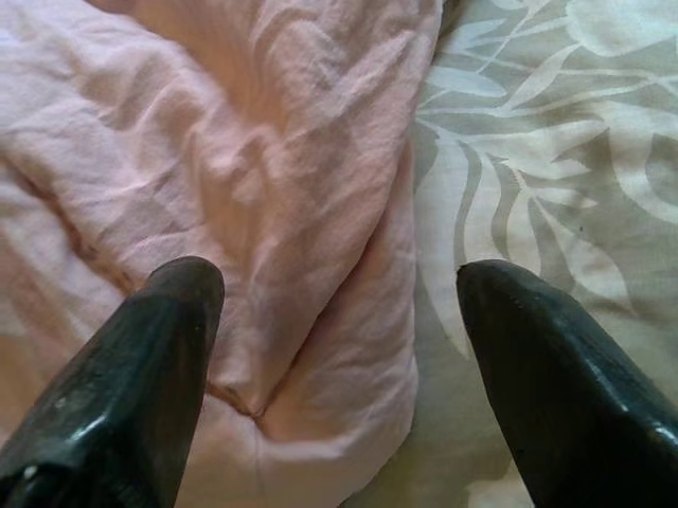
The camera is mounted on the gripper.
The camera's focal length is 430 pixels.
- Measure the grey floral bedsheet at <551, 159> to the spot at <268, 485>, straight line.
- 15.8 centimetres
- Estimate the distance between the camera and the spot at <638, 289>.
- 14.8 centimetres
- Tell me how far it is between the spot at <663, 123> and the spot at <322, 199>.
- 14.3 centimetres
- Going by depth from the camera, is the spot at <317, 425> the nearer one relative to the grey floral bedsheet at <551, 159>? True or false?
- true
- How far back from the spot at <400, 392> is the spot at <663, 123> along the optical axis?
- 2.4 centimetres
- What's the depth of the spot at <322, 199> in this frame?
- 11.2 centimetres
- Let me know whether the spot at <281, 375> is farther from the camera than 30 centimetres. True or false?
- false
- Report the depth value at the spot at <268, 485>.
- 13.1 centimetres
